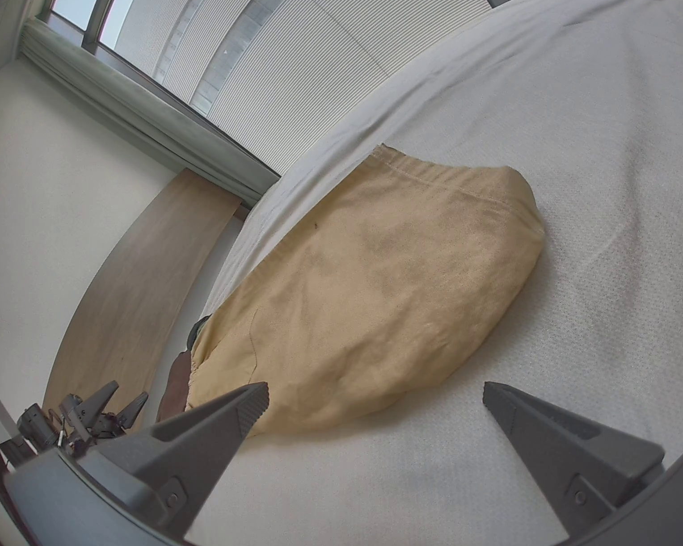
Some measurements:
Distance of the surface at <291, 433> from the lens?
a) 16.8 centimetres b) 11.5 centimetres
a)
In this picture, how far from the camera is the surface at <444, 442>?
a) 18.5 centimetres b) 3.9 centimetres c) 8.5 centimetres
c)
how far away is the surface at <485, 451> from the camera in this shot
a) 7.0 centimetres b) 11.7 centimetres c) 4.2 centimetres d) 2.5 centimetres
a)
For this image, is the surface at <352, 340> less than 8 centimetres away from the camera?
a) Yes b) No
b)
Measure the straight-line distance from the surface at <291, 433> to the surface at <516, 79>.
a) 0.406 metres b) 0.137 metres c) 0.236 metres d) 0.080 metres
a)
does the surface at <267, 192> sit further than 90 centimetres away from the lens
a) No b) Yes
b)
